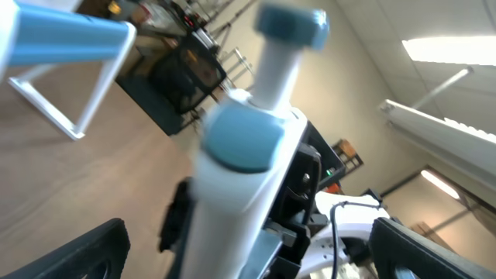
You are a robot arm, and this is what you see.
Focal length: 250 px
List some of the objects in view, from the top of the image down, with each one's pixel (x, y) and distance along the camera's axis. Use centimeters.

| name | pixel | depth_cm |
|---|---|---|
| blue white stand | [46, 38] | 30.5 |
| white ceiling light | [477, 50] | 236.3 |
| black chair | [170, 94] | 201.8 |
| white ceiling light | [433, 179] | 429.7 |

